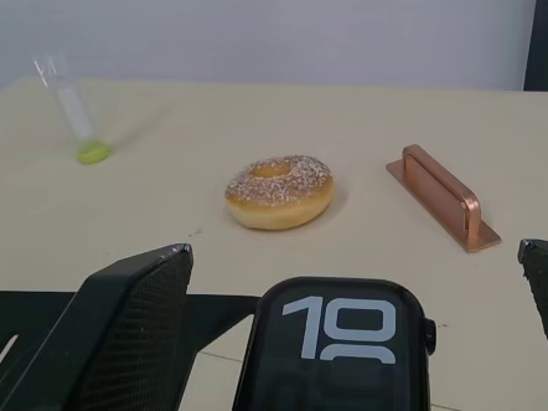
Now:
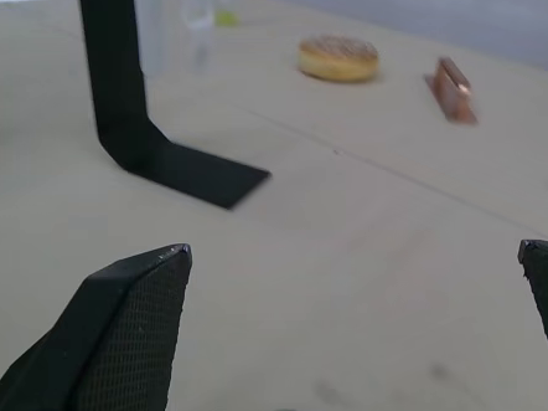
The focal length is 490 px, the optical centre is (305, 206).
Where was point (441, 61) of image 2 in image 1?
[410, 152]
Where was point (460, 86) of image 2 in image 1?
[466, 201]
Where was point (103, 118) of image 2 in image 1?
out of view
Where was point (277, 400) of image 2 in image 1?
out of view
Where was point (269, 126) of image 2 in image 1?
hidden
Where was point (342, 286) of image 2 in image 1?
out of view
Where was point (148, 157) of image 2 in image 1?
out of view
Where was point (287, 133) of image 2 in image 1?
hidden
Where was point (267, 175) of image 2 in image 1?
out of view
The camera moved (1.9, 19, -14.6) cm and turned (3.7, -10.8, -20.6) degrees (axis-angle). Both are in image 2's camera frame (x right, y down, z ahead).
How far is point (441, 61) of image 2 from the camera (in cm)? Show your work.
Match in image 1: (410, 152)
Lens distortion: small
With the camera's turn undone = (410, 152) rotated by (-3.7, 10.8, 20.6) degrees = (517, 241)
Disparity in y = 241 - 61 = 180 px
Pixels from centre = 241 - 206 = 35 px
Depth = (focal length * move down - pixels from centre * move ahead) / disparity = (490 * 19 - 35 * (-14.6)) / 180 = (9310 - (-511)) / 180 = 9821 / 180 = 54.6 cm
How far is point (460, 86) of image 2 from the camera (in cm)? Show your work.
Match in image 1: (466, 201)
Lens distortion: small
With the camera's turn undone = (466, 201) rotated by (-3.7, 10.8, 20.6) degrees = (560, 313)
Disparity in y = 313 - 86 = 227 px
Pixels from centre = 313 - 206 = 107 px
Depth = (focal length * move down - pixels from centre * move ahead) / disparity = (490 * 19 - 107 * (-14.6)) / 227 = (9310 - (-1562.2)) / 227 = 10872.2 / 227 = 47.9 cm
